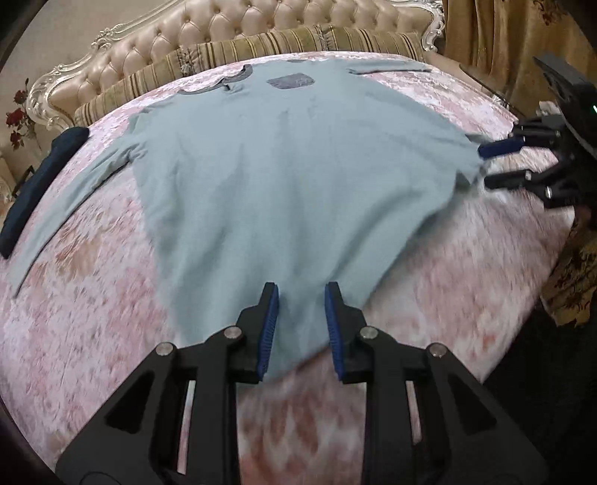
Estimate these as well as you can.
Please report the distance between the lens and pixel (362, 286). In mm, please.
132
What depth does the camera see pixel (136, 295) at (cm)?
13.3
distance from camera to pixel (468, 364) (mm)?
96
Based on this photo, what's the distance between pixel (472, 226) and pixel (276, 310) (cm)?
16.7
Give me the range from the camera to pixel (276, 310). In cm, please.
11.4
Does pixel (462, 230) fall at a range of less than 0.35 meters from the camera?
yes
